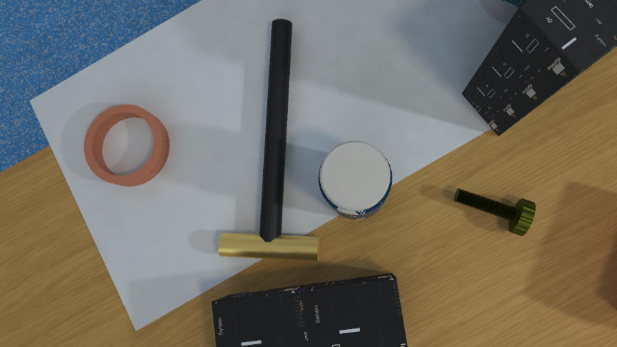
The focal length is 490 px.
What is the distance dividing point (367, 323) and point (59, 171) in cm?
41.4

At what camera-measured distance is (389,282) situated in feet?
1.542

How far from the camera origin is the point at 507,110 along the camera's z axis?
48.2cm

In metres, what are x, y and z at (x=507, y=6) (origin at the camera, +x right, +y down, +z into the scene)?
(0.218, -0.183, 0.531)

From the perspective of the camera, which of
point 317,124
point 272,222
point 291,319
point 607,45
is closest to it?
point 607,45

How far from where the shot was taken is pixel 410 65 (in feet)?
1.869

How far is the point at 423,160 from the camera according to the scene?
0.552 meters

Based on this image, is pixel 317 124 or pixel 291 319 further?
pixel 317 124

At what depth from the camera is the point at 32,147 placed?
1492 millimetres

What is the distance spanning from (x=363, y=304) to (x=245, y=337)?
121mm

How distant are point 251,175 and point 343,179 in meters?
0.168

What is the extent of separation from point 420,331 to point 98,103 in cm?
46.9

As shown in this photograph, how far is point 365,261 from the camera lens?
0.544 metres

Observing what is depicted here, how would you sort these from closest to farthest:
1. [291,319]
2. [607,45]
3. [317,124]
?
[607,45] → [291,319] → [317,124]

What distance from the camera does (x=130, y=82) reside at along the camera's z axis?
1.983 ft

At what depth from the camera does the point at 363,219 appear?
55.1 cm

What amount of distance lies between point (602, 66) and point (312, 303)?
417 mm

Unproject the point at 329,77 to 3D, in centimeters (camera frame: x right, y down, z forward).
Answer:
(2.5, -11.4, 57.8)

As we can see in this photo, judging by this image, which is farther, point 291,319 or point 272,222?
point 272,222

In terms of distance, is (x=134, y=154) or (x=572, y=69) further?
(x=134, y=154)

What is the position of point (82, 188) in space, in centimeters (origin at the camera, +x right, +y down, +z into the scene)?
(-27.4, 1.9, 59.1)

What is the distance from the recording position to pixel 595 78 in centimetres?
54.6

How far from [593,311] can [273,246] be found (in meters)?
0.346
